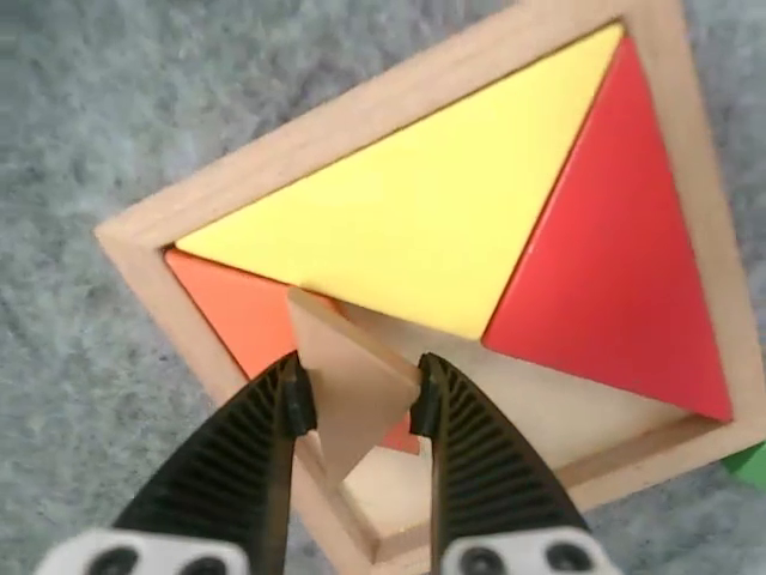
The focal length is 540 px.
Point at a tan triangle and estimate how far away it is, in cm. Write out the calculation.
Position in the image: (346, 346)
Opposite edges: (313, 392), (417, 370)
Apparent size = sqrt((417 - 313)^2 + (392 - 370)^2) = 106 px
Real size ≈ 2.3 cm
Depth = focal length * real size / apparent size = 540 * 2.3 / 106 = 11.7 cm
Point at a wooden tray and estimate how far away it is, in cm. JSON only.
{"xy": [396, 90], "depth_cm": 10.7}
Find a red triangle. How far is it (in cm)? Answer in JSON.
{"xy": [611, 274], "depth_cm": 12.5}
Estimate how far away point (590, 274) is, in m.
0.125
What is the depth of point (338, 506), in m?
0.152
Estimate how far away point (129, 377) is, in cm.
13.9
